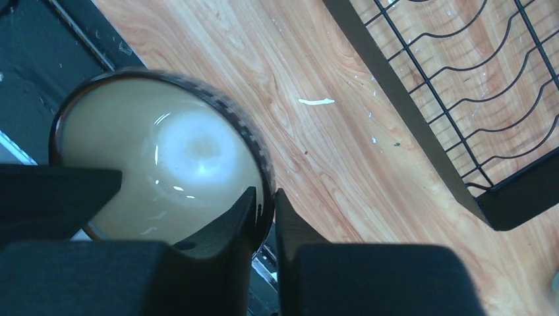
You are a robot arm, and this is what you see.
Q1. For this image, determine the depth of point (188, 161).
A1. 17.4 cm

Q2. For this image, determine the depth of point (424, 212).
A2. 31.8 cm

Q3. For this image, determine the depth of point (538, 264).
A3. 34.7 cm

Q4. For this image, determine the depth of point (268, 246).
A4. 7.4 cm

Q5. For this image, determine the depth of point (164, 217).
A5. 17.4 cm

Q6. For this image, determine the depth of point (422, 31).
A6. 25.4 cm

